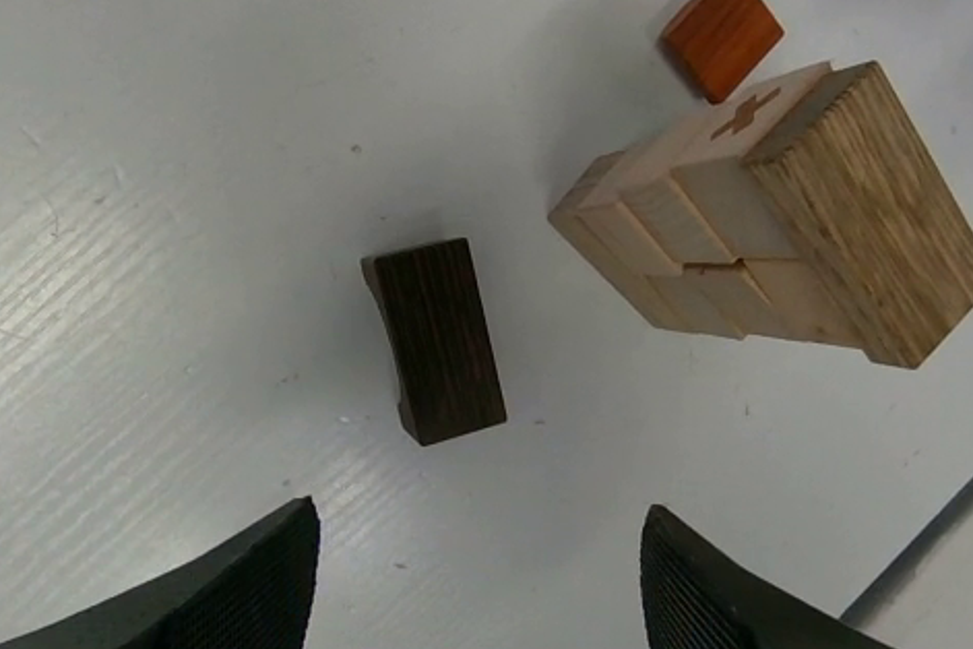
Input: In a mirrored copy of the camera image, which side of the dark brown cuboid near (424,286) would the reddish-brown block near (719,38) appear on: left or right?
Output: left
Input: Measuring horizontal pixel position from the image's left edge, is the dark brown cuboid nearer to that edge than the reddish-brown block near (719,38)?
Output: yes
